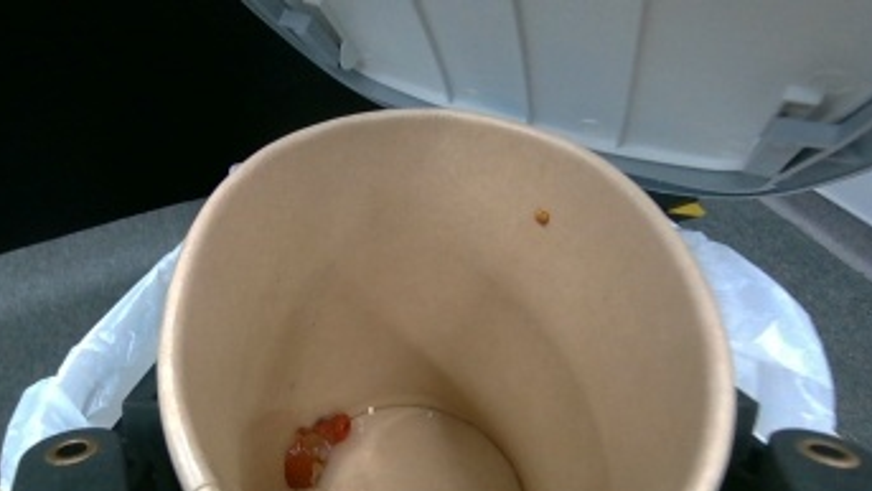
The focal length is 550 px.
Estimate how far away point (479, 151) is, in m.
0.100
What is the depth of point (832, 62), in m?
0.120
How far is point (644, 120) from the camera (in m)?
0.171
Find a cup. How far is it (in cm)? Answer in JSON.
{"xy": [436, 273], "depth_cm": 13.6}
